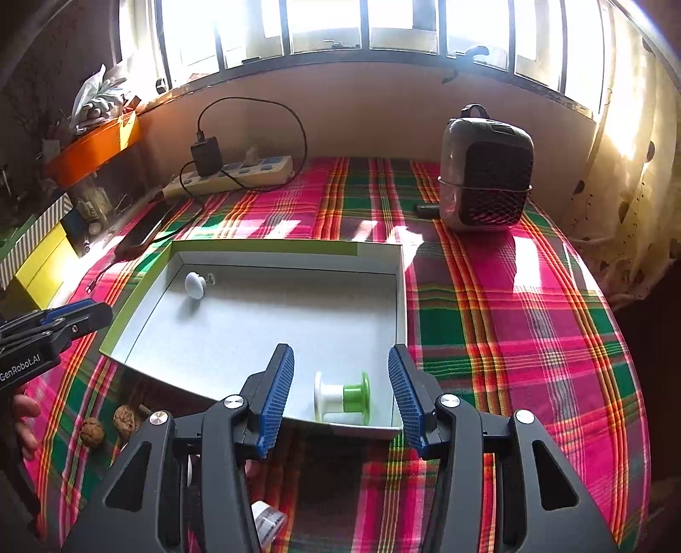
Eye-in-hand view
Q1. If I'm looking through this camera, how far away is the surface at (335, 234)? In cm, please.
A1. 28.7

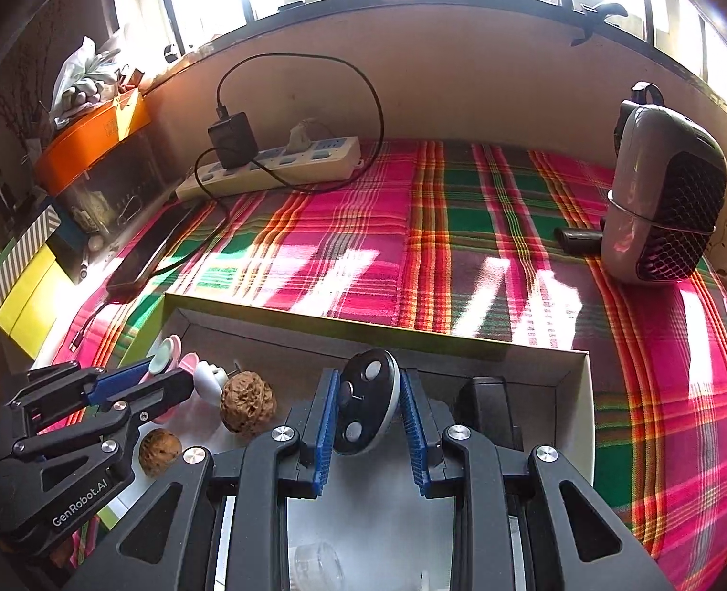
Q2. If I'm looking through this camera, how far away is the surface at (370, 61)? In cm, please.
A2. 28.3

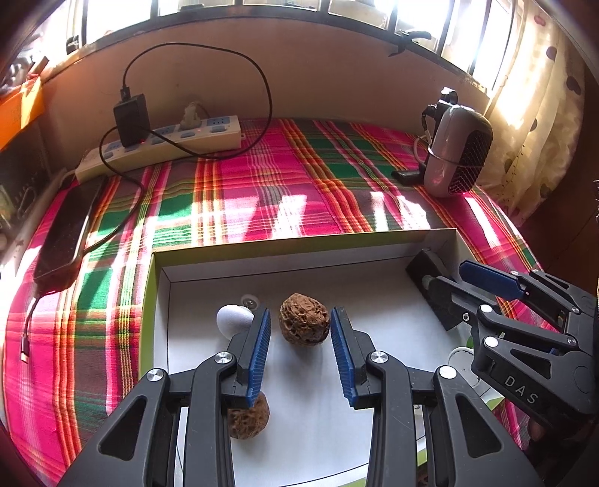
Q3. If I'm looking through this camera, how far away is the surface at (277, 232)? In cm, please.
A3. 19.1

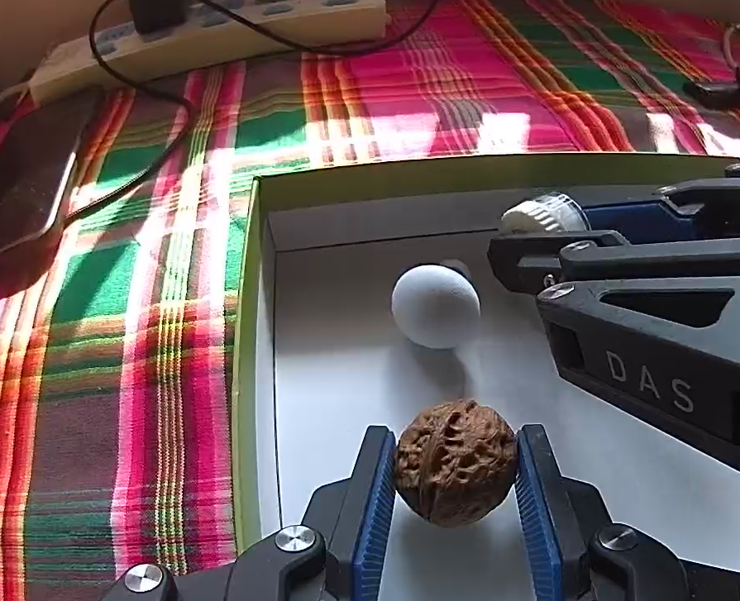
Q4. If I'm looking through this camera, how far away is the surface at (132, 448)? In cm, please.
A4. 14.2

